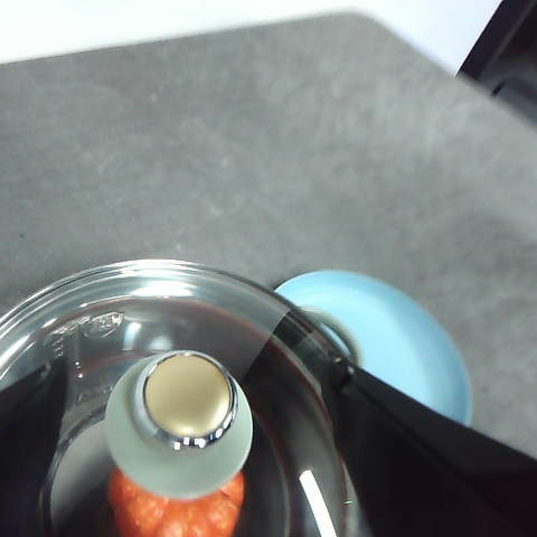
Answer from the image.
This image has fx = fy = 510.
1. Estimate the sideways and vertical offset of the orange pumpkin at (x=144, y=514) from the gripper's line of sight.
Left by 28 mm, down by 153 mm
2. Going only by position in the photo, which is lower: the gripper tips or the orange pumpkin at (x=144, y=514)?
The orange pumpkin at (x=144, y=514)
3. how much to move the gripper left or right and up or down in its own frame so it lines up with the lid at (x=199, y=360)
Right by 2 mm, down by 51 mm
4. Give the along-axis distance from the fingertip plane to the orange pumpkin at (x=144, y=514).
101 mm
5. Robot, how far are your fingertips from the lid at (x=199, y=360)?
105 mm
